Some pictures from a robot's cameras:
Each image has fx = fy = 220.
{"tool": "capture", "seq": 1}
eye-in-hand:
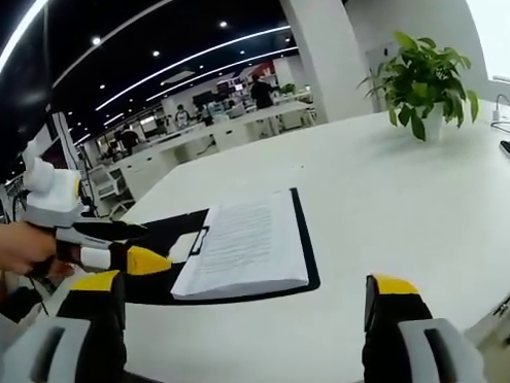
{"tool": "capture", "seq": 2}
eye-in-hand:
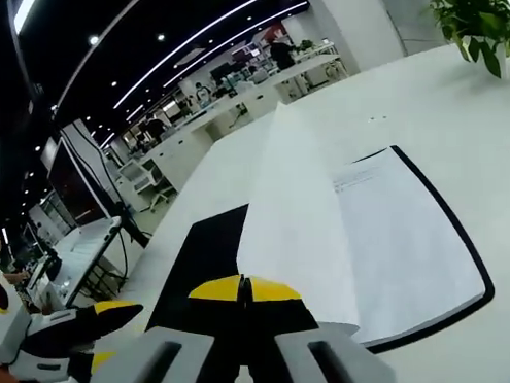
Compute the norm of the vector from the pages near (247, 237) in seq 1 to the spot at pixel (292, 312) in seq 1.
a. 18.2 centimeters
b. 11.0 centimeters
a.
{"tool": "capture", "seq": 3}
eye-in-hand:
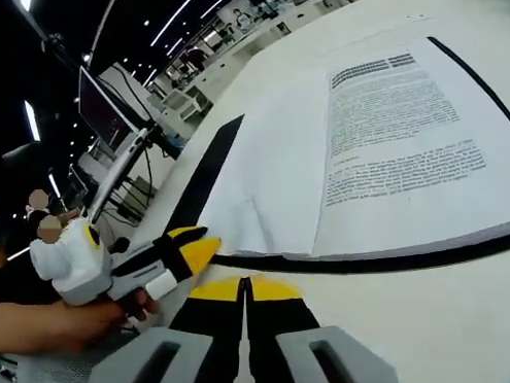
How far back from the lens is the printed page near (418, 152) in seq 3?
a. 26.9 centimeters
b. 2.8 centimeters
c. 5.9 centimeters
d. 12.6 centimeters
d.
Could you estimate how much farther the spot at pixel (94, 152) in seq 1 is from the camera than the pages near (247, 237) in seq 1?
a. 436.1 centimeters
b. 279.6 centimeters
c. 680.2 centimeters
a.
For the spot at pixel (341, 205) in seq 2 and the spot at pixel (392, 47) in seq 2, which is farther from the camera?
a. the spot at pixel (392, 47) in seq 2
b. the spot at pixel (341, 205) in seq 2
a.
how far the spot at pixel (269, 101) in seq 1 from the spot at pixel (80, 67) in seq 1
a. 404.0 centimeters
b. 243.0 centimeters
a.
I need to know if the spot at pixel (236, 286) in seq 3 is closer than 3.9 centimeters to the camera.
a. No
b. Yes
a.
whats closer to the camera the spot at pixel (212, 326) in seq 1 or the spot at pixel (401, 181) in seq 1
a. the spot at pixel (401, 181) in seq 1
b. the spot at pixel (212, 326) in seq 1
b.
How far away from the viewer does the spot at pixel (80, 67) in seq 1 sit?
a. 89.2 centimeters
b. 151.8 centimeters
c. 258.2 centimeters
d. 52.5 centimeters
c.
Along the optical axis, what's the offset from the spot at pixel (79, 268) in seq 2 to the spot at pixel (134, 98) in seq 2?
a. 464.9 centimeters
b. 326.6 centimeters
a.
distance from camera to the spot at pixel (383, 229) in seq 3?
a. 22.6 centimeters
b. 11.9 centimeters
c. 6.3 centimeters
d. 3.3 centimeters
b.
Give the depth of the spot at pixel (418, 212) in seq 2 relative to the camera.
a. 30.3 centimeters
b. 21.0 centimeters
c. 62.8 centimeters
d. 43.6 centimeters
b.
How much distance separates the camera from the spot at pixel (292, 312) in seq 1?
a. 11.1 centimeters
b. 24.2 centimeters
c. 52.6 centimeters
b.
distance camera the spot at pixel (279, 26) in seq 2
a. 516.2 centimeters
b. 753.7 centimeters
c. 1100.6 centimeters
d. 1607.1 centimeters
a.
